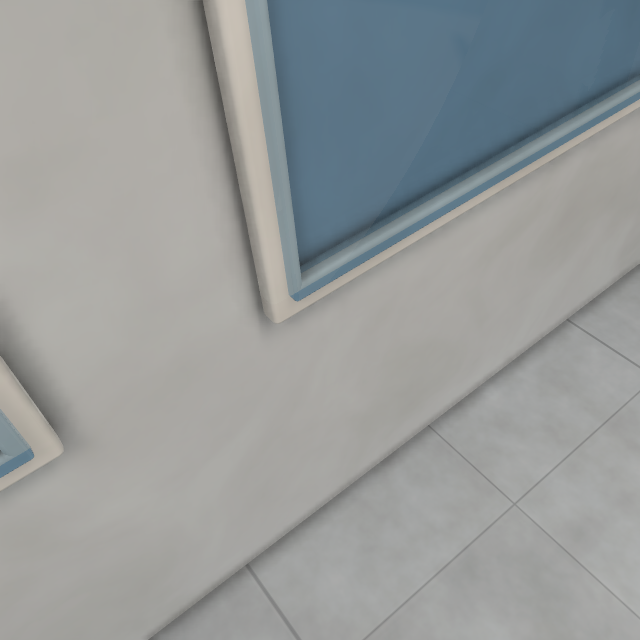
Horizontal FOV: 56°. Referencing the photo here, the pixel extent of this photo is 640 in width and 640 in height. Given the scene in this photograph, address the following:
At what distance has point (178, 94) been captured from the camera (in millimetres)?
661

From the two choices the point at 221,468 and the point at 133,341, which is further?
the point at 221,468

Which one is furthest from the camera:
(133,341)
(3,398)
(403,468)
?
(403,468)

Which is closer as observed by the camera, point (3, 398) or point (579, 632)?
point (3, 398)

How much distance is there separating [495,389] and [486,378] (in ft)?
0.130

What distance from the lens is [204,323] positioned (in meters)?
0.889

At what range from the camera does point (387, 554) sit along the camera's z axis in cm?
144.0

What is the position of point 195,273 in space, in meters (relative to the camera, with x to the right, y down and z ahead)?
(-0.169, -0.063, 0.823)

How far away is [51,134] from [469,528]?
1272mm

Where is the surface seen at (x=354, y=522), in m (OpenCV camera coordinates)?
(0.085, 0.499, 1.498)

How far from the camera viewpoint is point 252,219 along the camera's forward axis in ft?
2.608

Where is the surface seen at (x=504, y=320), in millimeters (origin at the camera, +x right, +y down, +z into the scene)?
(483, 1, 1591)

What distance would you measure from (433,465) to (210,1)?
127.5 cm

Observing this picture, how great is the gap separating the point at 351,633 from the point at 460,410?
0.654 metres

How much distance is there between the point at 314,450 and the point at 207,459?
1.013ft

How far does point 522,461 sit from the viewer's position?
1.579 meters

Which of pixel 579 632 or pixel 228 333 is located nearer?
pixel 228 333

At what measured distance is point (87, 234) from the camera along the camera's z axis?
2.257 ft

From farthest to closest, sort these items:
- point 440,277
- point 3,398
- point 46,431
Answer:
point 440,277 → point 46,431 → point 3,398

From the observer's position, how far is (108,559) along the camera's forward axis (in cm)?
107.7

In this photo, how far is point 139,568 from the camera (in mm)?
1158

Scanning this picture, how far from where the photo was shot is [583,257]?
1690mm

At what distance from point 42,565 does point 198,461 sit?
0.289 meters
